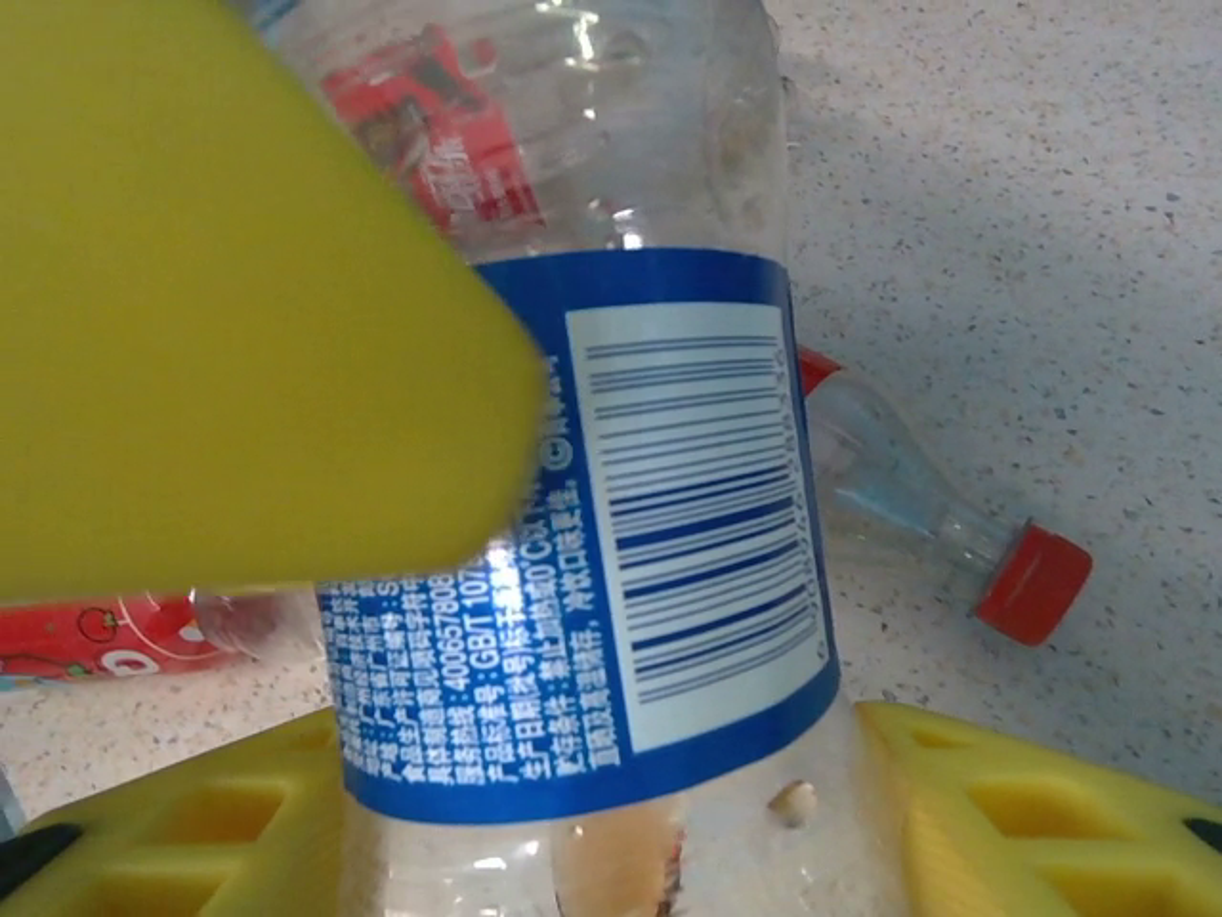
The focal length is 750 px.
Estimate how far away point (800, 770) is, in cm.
6.9
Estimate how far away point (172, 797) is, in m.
0.070
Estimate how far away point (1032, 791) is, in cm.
7.0
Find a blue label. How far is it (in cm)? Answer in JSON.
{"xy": [631, 648], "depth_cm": 6.2}
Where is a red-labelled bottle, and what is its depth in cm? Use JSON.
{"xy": [888, 501], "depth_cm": 20.4}
